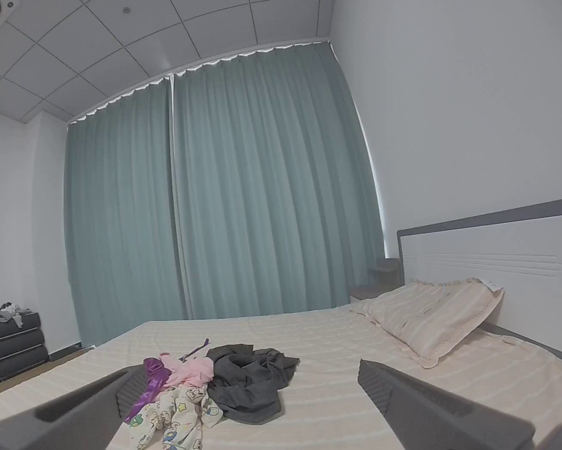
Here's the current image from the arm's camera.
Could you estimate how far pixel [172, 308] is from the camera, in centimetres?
176.1 cm
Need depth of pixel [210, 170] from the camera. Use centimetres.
187.4 cm
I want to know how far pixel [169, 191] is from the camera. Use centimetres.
187.0 cm
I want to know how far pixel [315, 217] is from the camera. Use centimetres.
182.2 cm
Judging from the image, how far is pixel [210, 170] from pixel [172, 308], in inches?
50.9 in
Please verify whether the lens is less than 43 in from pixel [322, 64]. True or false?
false
